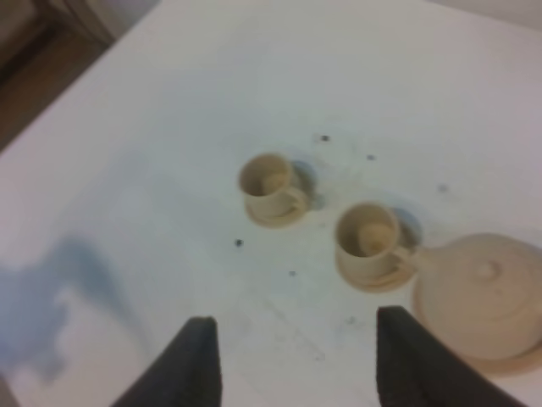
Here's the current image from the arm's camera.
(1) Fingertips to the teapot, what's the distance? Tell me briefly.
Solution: Right now, the teapot is 26.0cm from the gripper tips.
